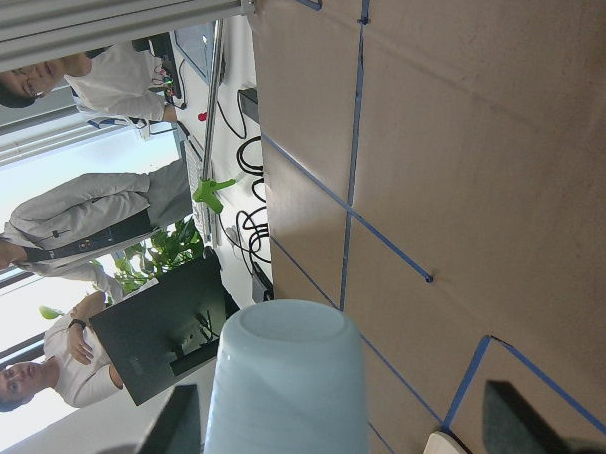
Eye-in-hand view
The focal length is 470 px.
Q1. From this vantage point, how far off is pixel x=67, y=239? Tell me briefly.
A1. From where the picture was taken, pixel x=67, y=239 is about 1911 millimeters away.

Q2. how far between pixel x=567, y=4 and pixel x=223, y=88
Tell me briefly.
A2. From pixel x=567, y=4 to pixel x=223, y=88 it is 818 millimeters.

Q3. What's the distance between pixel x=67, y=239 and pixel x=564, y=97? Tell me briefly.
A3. Pixel x=564, y=97 lies at a distance from pixel x=67, y=239 of about 1963 millimeters.

